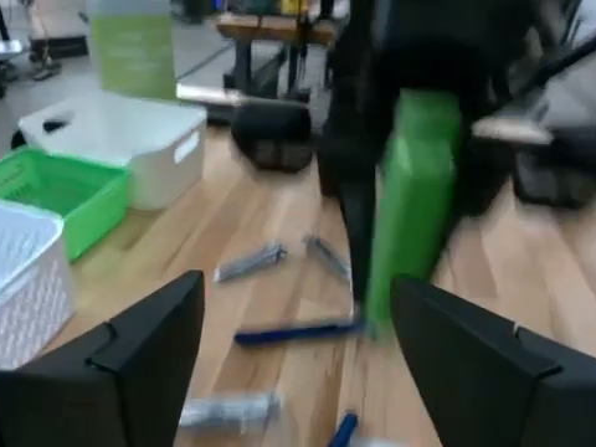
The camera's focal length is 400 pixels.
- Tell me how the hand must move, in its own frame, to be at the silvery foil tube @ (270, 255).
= Left: 0.5 cm, down: 10.6 cm, forward: 26.7 cm
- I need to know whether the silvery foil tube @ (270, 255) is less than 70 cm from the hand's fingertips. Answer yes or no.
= Yes
